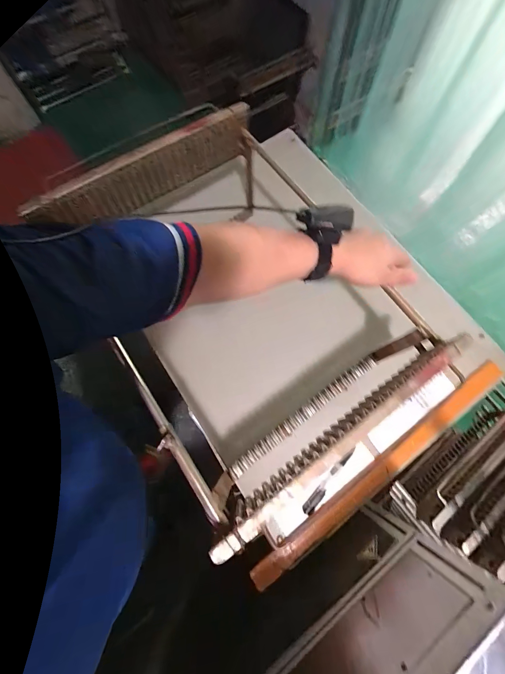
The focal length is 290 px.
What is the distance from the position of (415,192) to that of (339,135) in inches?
22.23

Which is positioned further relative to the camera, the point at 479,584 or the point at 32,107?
the point at 32,107

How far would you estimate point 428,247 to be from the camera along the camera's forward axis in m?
1.31

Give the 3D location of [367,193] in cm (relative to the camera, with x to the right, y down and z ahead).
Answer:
(67.1, -83.6, 166.4)

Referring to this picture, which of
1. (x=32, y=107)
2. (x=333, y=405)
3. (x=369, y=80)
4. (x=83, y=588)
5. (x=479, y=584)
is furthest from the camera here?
(x=32, y=107)

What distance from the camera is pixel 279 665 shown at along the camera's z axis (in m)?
0.41

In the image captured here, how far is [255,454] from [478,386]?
1.524ft

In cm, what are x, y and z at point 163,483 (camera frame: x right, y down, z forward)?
(-33.1, 55.0, 112.4)

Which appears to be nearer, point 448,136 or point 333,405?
point 333,405

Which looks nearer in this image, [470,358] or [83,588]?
[83,588]

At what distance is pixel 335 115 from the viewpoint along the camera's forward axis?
4.994ft

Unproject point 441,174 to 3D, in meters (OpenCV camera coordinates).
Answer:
(0.869, -0.741, 1.294)

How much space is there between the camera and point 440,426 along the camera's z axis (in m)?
0.55

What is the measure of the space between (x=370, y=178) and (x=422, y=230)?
0.50 m

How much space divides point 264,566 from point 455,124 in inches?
61.06

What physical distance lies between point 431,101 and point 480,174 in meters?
0.34

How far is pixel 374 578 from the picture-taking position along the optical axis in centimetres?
42.9

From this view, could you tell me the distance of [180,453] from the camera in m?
0.38

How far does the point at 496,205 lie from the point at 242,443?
126.5 centimetres

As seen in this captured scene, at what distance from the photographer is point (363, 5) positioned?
3.164 ft

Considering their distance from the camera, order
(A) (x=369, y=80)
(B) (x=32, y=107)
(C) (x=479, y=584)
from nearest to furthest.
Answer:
(C) (x=479, y=584) < (A) (x=369, y=80) < (B) (x=32, y=107)

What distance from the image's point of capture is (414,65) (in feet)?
3.38

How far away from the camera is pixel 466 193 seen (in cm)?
111.8
